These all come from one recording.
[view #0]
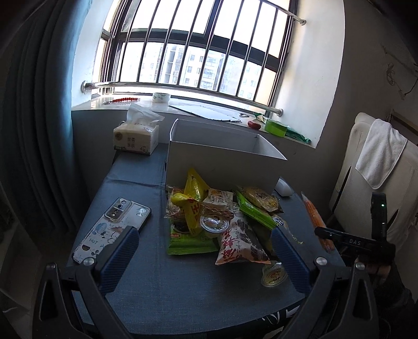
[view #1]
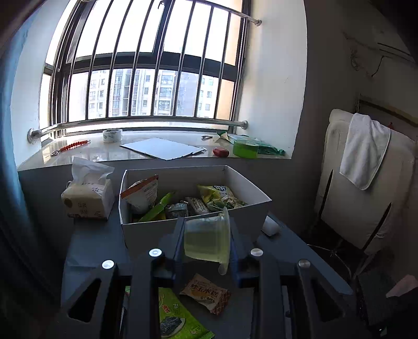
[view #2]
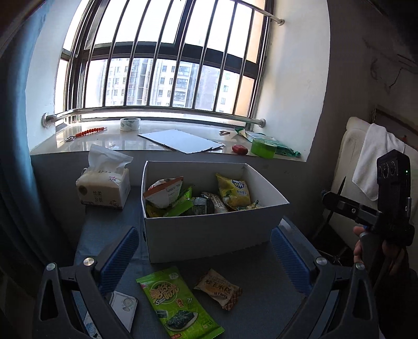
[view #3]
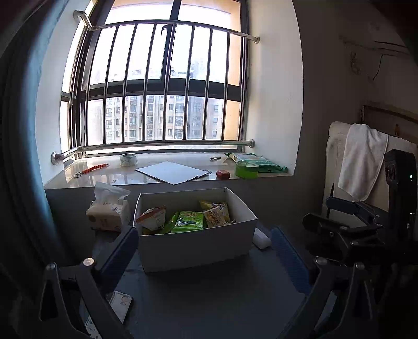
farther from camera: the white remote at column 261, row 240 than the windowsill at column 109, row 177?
No

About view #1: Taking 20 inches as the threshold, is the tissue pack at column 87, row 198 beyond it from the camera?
No

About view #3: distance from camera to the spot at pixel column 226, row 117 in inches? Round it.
It's about 42 inches away.

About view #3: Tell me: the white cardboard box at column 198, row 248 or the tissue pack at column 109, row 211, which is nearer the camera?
The white cardboard box, I think.

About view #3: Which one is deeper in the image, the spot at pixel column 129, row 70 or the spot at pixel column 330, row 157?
It would be the spot at pixel column 129, row 70.

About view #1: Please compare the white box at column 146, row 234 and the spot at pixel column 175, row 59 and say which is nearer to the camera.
I'd say the white box at column 146, row 234.

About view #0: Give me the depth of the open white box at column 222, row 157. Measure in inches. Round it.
It's about 13 inches away.

